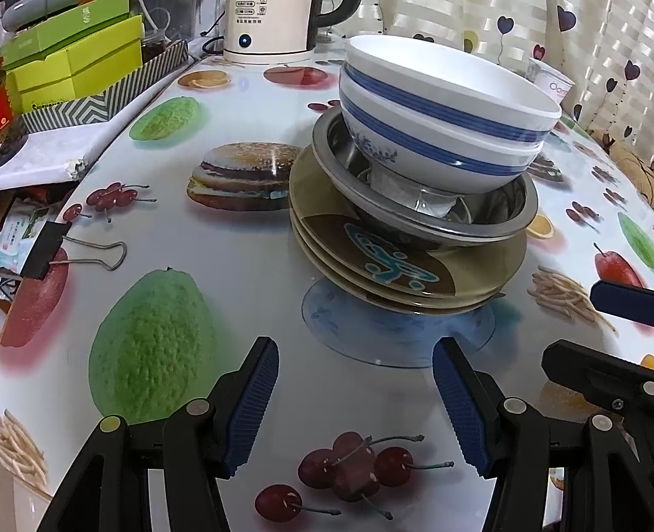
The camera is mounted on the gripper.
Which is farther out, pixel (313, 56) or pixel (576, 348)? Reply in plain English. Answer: Pixel (313, 56) is further.
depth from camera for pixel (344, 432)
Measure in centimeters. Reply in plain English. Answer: That's 12.7 cm.
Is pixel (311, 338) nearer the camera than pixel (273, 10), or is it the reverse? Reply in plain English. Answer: Pixel (311, 338) is closest.
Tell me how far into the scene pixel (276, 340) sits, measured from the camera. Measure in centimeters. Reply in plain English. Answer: That's 15.2 cm.
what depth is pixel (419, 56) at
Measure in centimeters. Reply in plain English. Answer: I'd say 15.5 cm.
